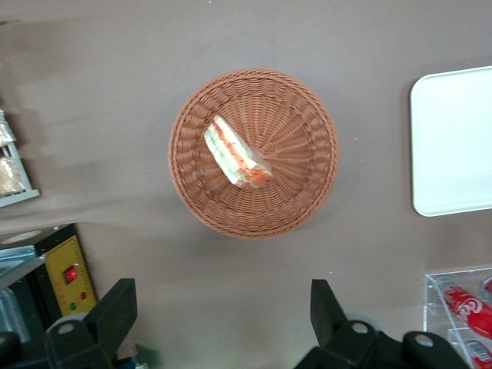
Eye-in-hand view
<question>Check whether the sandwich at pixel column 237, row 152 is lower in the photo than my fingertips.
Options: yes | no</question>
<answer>no</answer>
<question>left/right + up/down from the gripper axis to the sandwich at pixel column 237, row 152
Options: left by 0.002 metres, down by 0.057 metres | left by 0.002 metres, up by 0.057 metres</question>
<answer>left by 0.002 metres, up by 0.057 metres</answer>
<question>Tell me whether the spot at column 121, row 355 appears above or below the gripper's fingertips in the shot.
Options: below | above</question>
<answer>below</answer>
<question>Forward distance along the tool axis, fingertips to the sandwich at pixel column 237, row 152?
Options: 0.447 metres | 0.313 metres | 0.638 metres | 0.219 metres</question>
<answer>0.313 metres</answer>
